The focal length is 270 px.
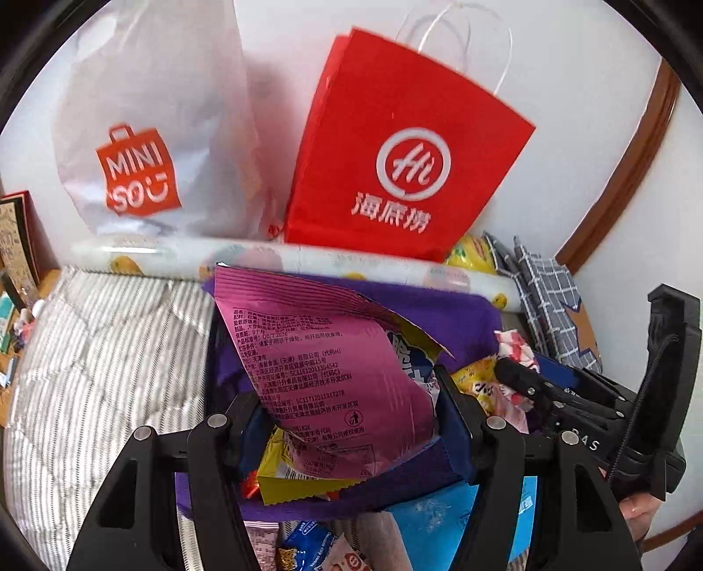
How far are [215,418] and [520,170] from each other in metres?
0.544

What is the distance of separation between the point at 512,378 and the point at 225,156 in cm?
29.2

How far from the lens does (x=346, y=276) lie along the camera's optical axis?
0.279 m

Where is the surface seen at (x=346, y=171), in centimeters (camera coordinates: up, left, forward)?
(13.3, 1.1, 25.8)

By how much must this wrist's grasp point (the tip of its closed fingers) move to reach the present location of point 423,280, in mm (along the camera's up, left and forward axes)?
(58, -80, 186)

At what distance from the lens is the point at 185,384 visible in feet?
0.592

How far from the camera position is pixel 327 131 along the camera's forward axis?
0.222 m

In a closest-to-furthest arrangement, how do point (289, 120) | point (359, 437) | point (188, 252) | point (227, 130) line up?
point (359, 437)
point (227, 130)
point (188, 252)
point (289, 120)

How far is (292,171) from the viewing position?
1.116ft

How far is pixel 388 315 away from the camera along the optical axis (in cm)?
10.3

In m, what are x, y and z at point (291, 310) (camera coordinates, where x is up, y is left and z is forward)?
(-0.004, 0.023, 0.093)

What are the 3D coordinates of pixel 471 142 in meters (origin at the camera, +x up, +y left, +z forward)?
(0.171, -0.124, 0.238)

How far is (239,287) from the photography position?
3.45 inches

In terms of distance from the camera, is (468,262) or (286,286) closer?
(286,286)

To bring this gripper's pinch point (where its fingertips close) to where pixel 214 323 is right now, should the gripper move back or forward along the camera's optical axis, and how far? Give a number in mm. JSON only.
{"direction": "forward", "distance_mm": 61}

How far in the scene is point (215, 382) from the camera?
0.168m

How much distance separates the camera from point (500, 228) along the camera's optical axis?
0.493m

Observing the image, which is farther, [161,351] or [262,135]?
[262,135]

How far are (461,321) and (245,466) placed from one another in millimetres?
324

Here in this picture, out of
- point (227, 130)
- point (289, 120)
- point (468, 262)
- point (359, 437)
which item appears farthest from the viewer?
point (468, 262)

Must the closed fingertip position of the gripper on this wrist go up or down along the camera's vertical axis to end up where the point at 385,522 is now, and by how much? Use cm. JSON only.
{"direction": "down", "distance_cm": 10.2}

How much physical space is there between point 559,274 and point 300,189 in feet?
1.823

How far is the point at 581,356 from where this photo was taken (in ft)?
1.227

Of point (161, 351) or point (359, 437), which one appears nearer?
point (359, 437)

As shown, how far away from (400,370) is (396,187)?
0.241 metres

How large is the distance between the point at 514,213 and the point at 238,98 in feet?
1.702

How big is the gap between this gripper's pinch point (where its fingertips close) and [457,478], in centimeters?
12.8
